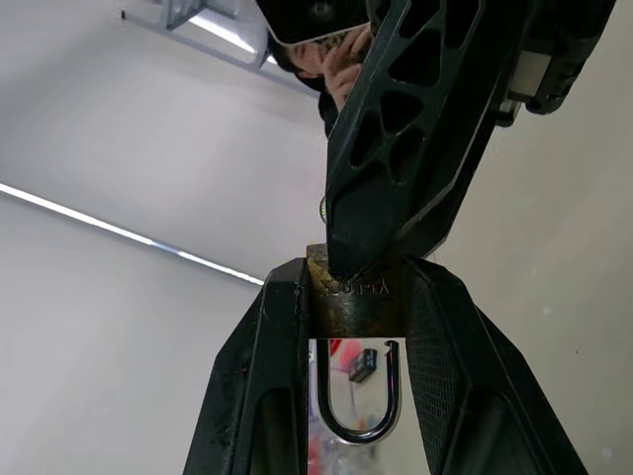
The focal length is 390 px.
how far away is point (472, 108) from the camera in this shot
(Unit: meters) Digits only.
0.077

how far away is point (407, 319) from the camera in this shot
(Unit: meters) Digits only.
0.090

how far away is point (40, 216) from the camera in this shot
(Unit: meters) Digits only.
0.887

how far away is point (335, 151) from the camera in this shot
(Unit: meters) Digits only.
0.087

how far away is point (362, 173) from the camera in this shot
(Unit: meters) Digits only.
0.082

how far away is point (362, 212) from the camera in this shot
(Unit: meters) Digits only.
0.087

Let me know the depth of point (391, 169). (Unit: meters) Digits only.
0.078

